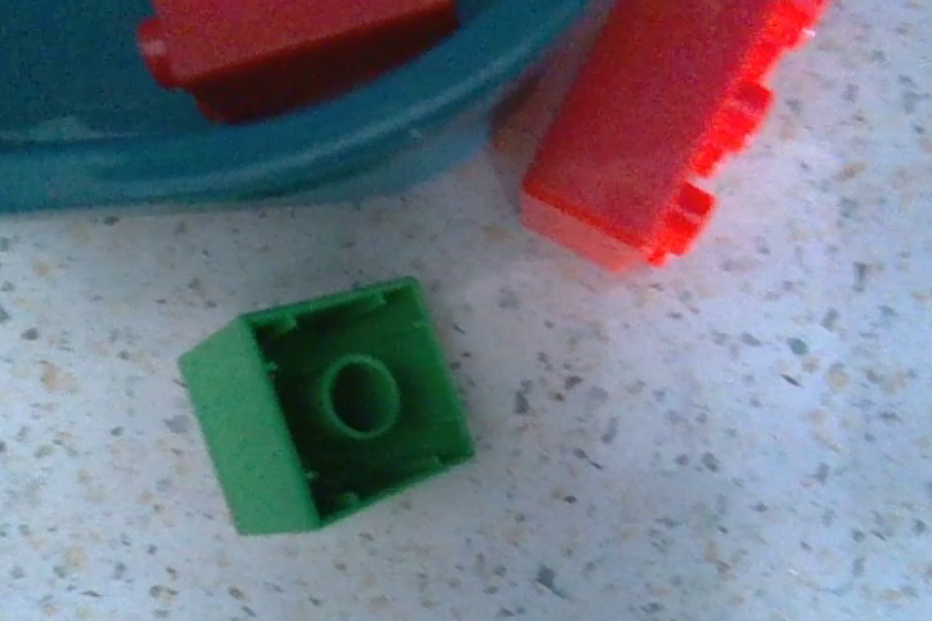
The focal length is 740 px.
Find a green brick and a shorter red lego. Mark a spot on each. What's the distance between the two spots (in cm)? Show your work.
Green brick: at (328, 406), depth ~ 10.9 cm
Shorter red lego: at (669, 97), depth ~ 9.5 cm
Difference in the image plane ~ 6.1 cm
Depth difference = 10.9 - 9.5 = 1.4 cm
Total distance = sqrt(difference in the image plane**2 + depth difference**2) = sqrt(6.1**2 + 1.4**2) = 6.3 cm
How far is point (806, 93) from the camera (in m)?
0.123
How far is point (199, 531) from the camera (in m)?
0.136
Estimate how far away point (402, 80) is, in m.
0.066
